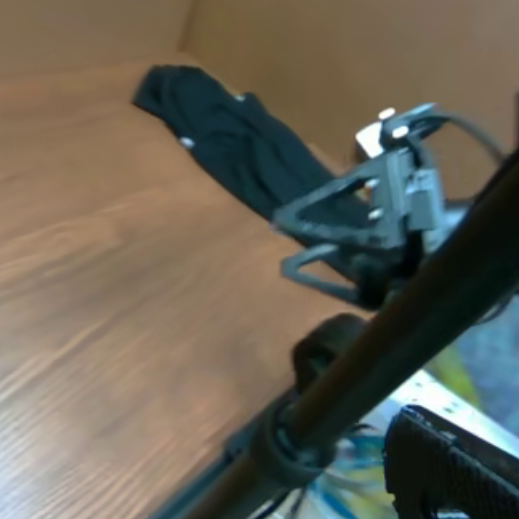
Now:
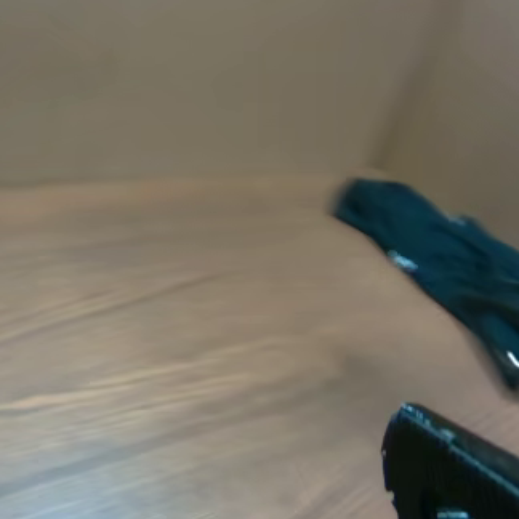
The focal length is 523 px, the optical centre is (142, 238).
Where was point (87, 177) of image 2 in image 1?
out of view
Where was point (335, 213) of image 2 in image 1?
[135, 102]
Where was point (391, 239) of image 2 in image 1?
[179, 121]
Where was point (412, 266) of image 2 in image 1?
[192, 145]
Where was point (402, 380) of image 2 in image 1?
[168, 242]
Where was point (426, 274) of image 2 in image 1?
[203, 151]
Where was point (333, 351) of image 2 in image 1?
[115, 226]
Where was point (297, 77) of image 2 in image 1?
out of view
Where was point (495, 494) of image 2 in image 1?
on the gripper
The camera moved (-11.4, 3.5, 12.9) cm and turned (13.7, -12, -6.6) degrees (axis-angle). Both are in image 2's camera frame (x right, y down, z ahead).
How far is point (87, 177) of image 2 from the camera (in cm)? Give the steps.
Same point in image 1: out of view, so can't triangulate
Depth by eye ≈ 81.2 cm
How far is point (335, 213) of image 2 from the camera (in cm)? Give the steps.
Same point in image 1: (135, 102)
Lens distortion: small
Without the rotation = (135, 102) rotated by (-13.7, 12, 6.6) degrees = (253, 235)
Shift in x = 253 - 335 = -82 px
Pixels from centre = 253 - 142 = 111 px
Depth = (focal length × move right - pixels from centre × move ahead) / shift = (523 × (-11.4) - 111 × 12.9) / (-82) = (-5962.2 - 1431.9) / (-82) = -7394.1 / (-82) = 90.2 cm
